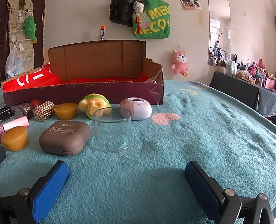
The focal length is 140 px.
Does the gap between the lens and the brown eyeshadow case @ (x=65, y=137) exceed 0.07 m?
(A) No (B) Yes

B

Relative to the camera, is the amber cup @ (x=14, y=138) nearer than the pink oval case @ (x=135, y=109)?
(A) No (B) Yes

B

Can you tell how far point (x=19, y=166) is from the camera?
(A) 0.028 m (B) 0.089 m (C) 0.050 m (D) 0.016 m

B

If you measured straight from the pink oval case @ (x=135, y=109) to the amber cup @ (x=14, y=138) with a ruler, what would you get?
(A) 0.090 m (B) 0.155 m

B

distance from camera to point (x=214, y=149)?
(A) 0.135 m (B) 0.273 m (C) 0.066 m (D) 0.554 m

A

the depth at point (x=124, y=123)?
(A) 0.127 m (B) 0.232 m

A

